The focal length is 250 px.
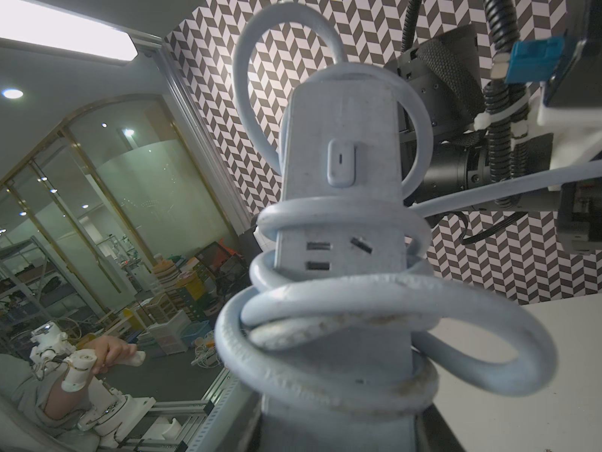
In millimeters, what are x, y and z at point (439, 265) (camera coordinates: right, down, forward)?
(388, 104, 679)

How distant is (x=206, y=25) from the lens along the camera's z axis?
653 mm

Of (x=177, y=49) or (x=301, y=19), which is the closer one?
(x=301, y=19)

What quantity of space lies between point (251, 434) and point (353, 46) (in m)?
0.66

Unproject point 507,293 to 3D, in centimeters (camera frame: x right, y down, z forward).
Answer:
(55.1, 16.7, 63.5)

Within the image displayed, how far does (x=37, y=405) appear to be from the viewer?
746 mm

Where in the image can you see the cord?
(335,304)

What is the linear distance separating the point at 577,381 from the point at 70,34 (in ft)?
3.70

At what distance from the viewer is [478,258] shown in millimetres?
632

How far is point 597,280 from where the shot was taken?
547 mm

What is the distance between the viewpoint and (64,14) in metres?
0.52

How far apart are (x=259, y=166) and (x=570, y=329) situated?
0.81 m

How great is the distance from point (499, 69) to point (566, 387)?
0.56 m

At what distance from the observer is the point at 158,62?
0.72 m

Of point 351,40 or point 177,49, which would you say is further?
point 177,49

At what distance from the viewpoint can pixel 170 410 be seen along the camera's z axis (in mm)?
839

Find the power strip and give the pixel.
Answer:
(340, 128)

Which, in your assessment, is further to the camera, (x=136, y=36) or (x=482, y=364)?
(x=136, y=36)

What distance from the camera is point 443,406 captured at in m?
0.47
